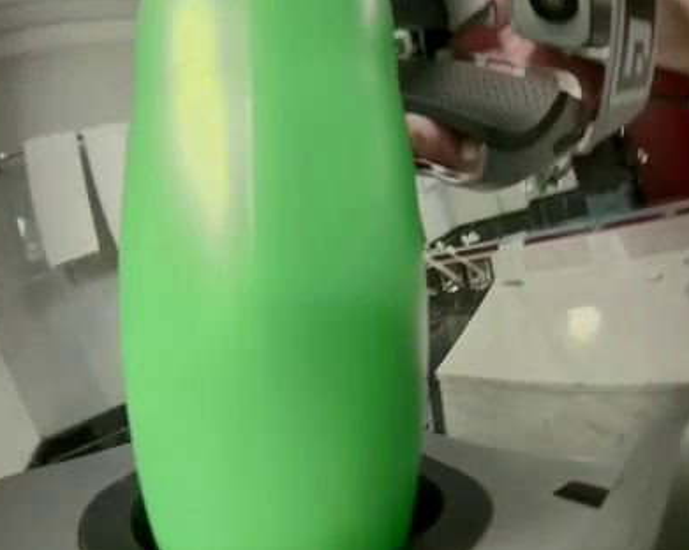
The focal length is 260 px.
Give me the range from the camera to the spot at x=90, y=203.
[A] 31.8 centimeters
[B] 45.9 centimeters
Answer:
B
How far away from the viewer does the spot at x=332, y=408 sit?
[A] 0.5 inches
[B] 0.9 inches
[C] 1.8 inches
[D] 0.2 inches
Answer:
C
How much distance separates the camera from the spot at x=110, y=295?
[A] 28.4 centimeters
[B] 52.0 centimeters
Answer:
B
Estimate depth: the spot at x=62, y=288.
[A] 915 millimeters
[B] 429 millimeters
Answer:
B
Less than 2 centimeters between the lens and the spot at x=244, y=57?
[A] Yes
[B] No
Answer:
B
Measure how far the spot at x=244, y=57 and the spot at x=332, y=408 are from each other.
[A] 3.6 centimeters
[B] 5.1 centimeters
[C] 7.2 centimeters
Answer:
C
